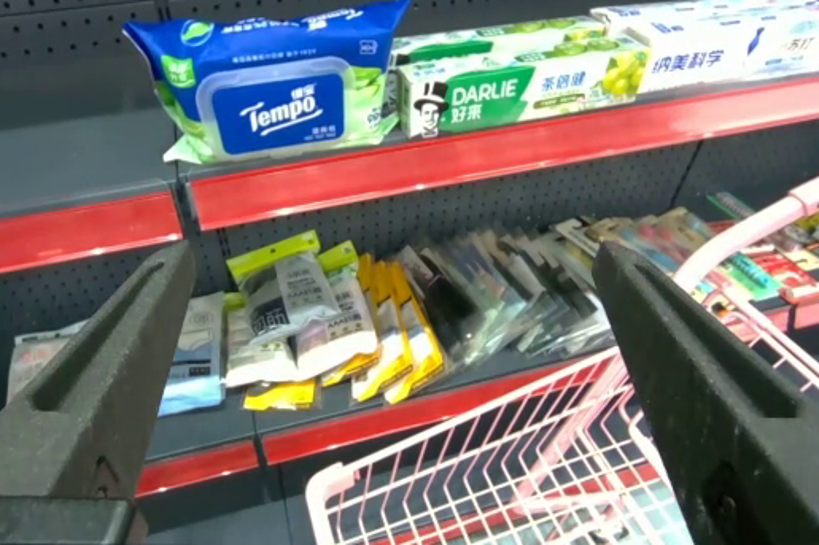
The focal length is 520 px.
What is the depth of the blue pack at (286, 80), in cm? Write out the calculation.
Physical size ~ 16.8 cm
Edges: (158, 94), (385, 71)
Size in pixels = sqrt((385 - 158)**2 + (94 - 71)**2) = 228 px
Depth = focal length * physical size / size in pixels = 520 * 16.8 / 228 = 38.3 cm
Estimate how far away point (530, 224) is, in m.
0.971
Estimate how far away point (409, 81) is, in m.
0.408
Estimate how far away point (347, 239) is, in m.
0.893
